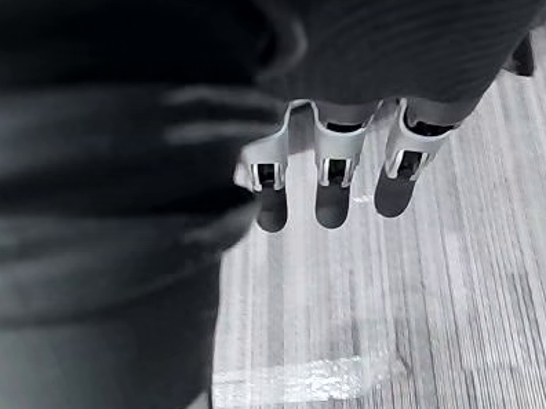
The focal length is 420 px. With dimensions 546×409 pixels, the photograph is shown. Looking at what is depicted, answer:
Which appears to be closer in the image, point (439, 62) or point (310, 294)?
point (439, 62)

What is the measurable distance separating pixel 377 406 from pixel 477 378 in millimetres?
138

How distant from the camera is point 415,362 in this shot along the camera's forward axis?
1.755 feet

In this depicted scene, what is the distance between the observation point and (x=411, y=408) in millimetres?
515

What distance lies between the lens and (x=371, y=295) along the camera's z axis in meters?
0.597

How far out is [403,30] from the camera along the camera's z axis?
0.067 m

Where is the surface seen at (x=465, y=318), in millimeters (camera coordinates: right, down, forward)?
(259, 154, 531)

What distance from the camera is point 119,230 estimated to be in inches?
2.02

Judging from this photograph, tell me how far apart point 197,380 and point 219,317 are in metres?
0.662

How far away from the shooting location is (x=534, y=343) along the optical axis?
0.487 metres

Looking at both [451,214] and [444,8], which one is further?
[451,214]

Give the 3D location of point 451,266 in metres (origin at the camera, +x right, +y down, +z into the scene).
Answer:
(0.252, 0.088, 0.565)

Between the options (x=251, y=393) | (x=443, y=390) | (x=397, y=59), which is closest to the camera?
(x=397, y=59)

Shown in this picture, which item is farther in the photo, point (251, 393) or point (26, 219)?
point (251, 393)

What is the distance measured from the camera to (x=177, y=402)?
0.201 feet

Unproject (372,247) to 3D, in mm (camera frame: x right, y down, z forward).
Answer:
(153, 67, 626)

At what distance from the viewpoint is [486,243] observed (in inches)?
22.00

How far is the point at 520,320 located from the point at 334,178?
19.03 inches

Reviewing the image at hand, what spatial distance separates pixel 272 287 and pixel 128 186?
2.102 ft

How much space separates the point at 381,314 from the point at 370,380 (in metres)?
0.094

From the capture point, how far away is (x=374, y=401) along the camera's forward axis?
539 millimetres

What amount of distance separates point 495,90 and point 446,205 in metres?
0.207

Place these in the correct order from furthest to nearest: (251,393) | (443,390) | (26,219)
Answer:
(251,393), (443,390), (26,219)
